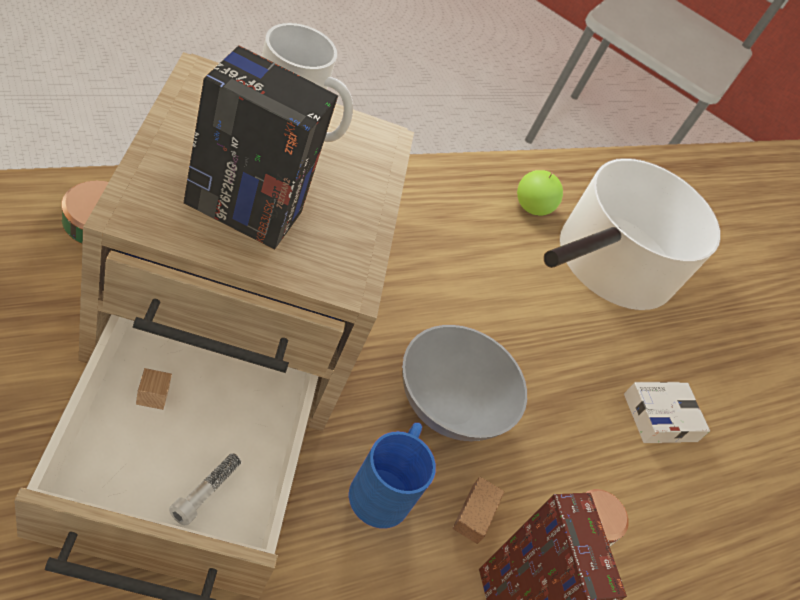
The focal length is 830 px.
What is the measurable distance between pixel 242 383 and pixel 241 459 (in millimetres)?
92

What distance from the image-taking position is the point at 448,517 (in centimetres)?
90.7

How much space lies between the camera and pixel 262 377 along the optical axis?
0.92 m

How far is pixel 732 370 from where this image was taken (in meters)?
1.20

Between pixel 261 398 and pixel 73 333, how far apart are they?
0.712 feet

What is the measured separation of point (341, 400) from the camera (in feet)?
3.14

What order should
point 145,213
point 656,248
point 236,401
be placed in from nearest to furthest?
point 145,213 → point 236,401 → point 656,248

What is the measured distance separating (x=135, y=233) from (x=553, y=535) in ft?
1.52

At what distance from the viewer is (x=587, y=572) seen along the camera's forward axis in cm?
70.6

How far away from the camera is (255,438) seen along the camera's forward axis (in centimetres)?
87.2

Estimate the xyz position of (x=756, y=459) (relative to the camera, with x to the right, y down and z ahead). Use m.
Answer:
(0.474, 0.212, 1.103)

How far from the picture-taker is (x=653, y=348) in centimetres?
117.5

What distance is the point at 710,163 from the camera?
153.1 cm

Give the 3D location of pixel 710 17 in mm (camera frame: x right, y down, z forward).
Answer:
(1114, -1013, 2977)

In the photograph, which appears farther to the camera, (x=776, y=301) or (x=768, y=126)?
(x=768, y=126)

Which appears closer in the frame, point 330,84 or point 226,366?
point 330,84

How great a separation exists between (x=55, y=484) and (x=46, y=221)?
35.2 cm
